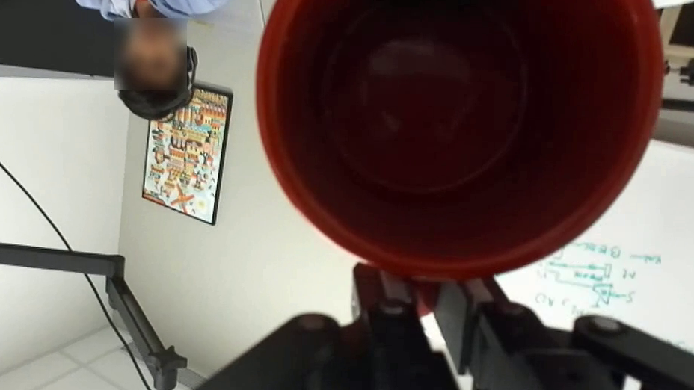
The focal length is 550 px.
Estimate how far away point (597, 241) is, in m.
1.645
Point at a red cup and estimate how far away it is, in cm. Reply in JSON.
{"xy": [458, 116], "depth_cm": 18.1}
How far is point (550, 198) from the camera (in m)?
0.147
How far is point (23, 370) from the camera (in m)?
2.556
